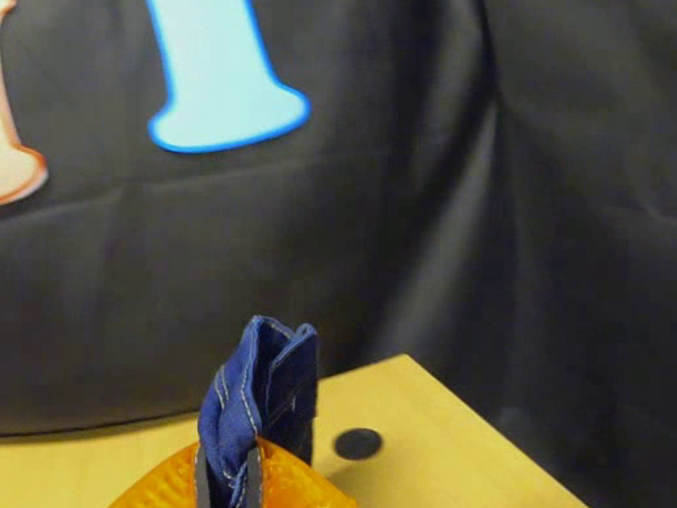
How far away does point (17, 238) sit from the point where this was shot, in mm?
That's 356 mm.
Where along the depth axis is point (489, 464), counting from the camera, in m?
Roughly 0.366 m from the viewpoint.
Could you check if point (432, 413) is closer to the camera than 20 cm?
no
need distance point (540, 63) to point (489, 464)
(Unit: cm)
58.2 cm
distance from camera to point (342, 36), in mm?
Close to 443 mm.
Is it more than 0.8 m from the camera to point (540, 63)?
no
